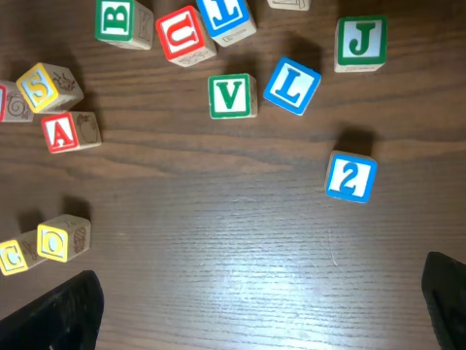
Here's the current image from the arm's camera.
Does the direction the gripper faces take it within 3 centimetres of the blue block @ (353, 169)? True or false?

false

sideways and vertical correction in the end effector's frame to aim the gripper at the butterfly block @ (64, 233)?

left 16 centimetres / down 9 centimetres

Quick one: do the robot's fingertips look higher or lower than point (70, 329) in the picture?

higher

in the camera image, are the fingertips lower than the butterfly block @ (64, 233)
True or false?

true

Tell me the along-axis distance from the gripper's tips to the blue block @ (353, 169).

about 12 centimetres

